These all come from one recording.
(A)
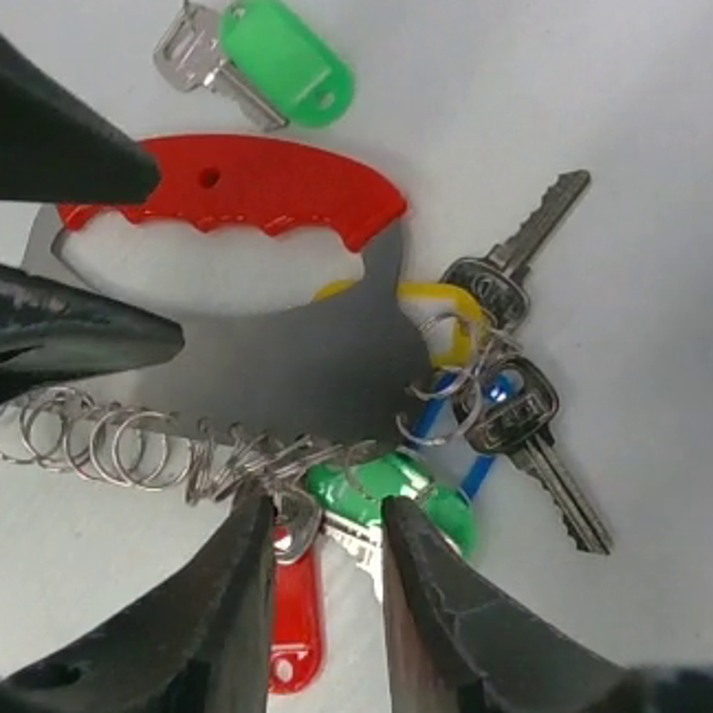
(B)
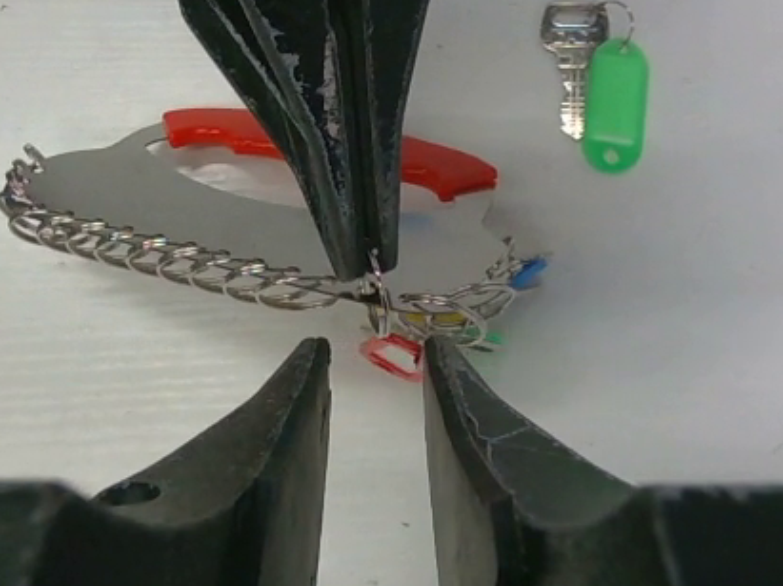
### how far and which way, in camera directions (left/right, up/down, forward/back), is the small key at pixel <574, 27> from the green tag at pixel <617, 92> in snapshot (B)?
left 1.3 cm, up 2.5 cm, forward 0.8 cm

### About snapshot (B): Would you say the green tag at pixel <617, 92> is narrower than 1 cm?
no

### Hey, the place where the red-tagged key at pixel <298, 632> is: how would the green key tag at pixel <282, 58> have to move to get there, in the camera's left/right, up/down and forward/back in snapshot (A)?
right 0.5 cm, down 15.5 cm, back 2.3 cm

